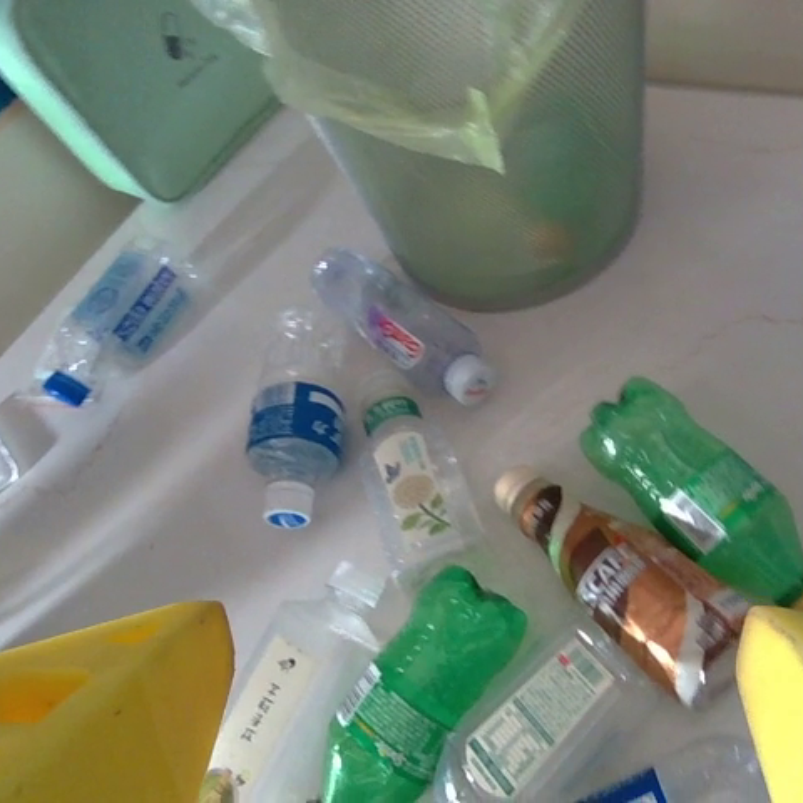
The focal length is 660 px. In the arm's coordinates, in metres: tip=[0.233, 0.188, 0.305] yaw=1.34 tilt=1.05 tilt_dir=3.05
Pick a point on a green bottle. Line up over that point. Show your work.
Green bottle: pixel (464, 634)
Where the gripper would land: (619, 766)
Error right in the image ≈ -0.068 m
Error up in the image ≈ 0.057 m
Image right, in the arm's axes = (cos(yaw), sin(yaw)) = (cos(1.34), sin(1.34)) = (0.229, 0.973)
Image up, in the arm's axes = (-sin(yaw), cos(yaw)) = (-0.973, 0.229)
Move = error right × image right + error up × image up = -0.068 × (0.229, 0.973) + 0.057 × (-0.973, 0.229) = (-0.071, -0.053) m
Target = tip + move = (0.233, 0.188) + (-0.071, -0.053) = (0.162, 0.135) m
Length of the move = √((-0.071)² + (-0.053)²) = 0.089 m
Lined up before the move (within 0.02 m)? 0.089 ≥ 0.02, so no
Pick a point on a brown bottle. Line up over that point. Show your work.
Brown bottle: pixel (659, 606)
Where the gripper would land: (619, 766)
Error right in the image ≈ 0.030 m
Error up in the image ≈ 0.064 m
Image right, in the arm's axes = (cos(yaw), sin(yaw)) = (cos(1.34), sin(1.34)) = (0.229, 0.973)
Image up, in the arm's axes = (-sin(yaw), cos(yaw)) = (-0.973, 0.229)
Move = error right × image right + error up × image up = 0.030 × (0.229, 0.973) + 0.064 × (-0.973, 0.229) = (-0.055, 0.044) m
Target = tip + move = (0.233, 0.188) + (-0.055, 0.044) = (0.178, 0.232) m
Length of the move = √((-0.055)² + 0.044²) = 0.070 m
Lined up before the move (within 0.02 m)? 0.070 ≥ 0.02, so no
